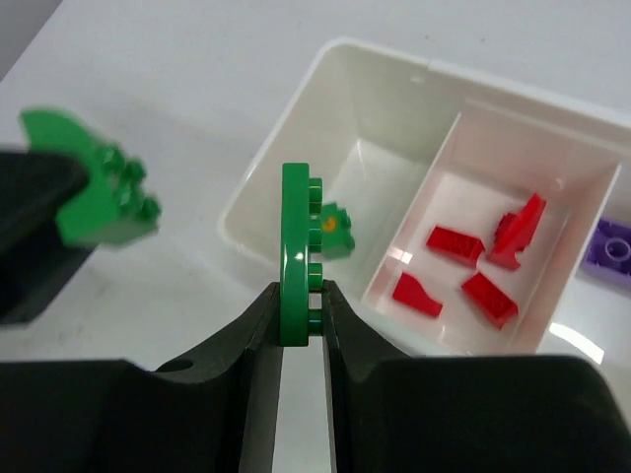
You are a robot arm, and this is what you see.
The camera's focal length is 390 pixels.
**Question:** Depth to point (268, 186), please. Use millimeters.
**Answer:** About 236 mm

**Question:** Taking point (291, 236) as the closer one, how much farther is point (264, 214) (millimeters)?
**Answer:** About 112 mm

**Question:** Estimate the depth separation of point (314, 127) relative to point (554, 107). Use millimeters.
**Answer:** About 61 mm

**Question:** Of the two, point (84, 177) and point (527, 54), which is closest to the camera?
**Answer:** Point (84, 177)

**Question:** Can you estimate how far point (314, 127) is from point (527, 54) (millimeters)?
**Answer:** About 187 mm

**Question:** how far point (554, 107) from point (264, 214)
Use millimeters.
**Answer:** About 167 mm

